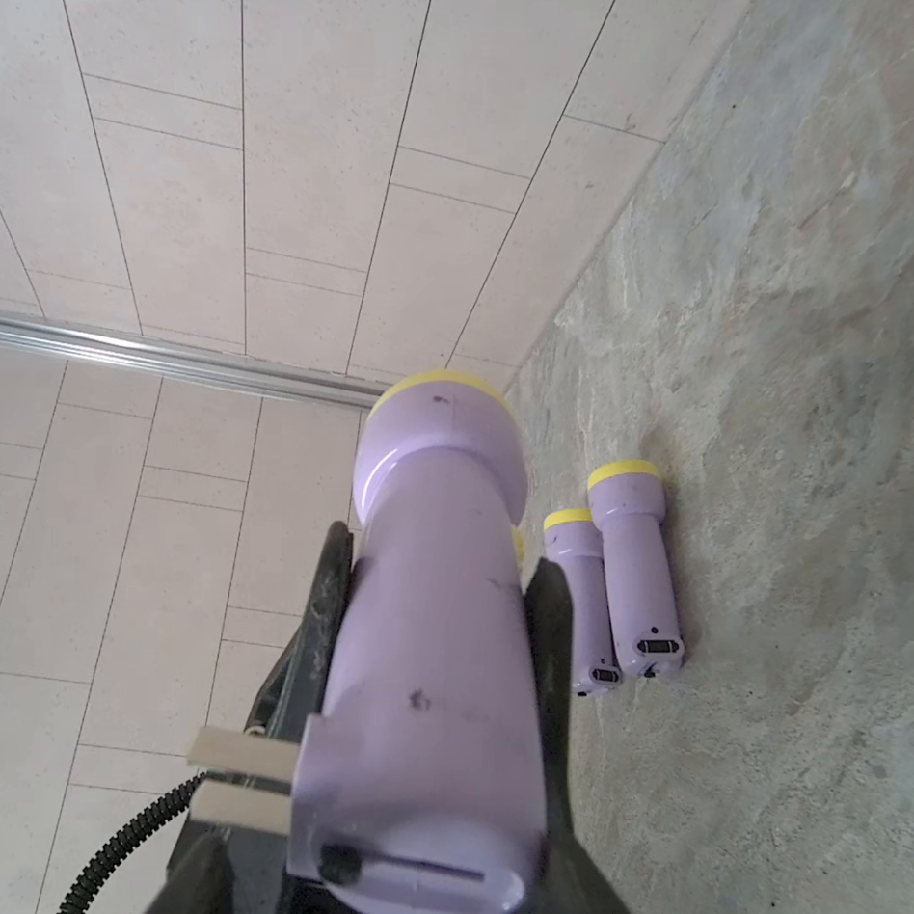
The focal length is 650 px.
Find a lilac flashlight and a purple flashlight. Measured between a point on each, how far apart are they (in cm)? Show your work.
Lilac flashlight: pixel (627, 486), depth ~ 41.7 cm
Purple flashlight: pixel (575, 546), depth ~ 47.1 cm
Difference in the image plane ~ 4.4 cm
Depth difference = 47.1 - 41.7 = 5.4 cm
Total distance = sqrt(difference in the image plane**2 + depth difference**2) = sqrt(4.4**2 + 5.4**2) = 7.0 cm
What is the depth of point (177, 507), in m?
0.792
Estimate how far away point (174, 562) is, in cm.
77.0
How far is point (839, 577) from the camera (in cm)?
28.4
